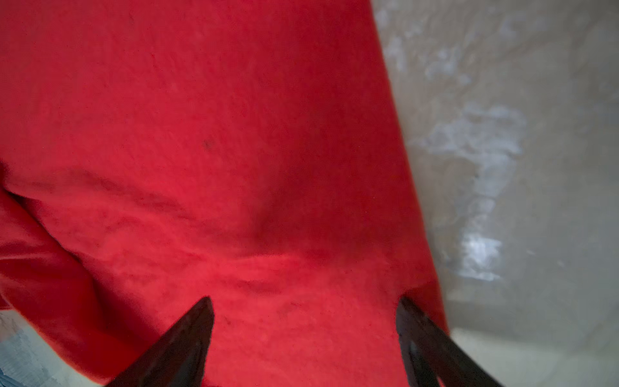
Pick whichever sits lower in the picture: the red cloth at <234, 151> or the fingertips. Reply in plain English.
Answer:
The fingertips are lower in the picture.
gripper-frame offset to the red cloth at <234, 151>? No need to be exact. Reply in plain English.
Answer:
It's 29 mm left, 60 mm up and 29 mm forward.
